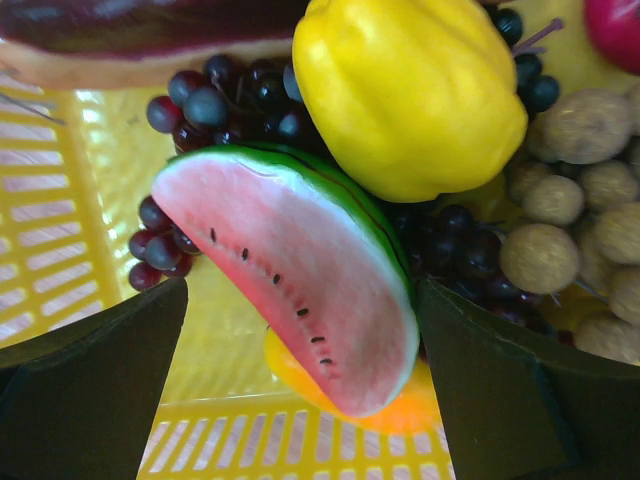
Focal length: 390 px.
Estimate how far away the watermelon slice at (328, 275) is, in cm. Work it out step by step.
Physical size ≈ 12.0 cm
Edge pixels: (216, 147), (411, 369)
Size in the image = √((411 − 216)² + (369 − 147)²) = 295 px
Depth = focal length × physical size ÷ size in the image = 390 × 12.0 ÷ 295 = 15.9 cm
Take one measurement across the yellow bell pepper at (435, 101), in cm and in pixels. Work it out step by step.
Physical size ≈ 7.8 cm
Edge pixels: (304, 101), (519, 101)
Size in the image = 519 − 304 = 215 px
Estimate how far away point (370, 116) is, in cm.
14.0
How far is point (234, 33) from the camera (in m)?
0.187
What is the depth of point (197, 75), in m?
0.188
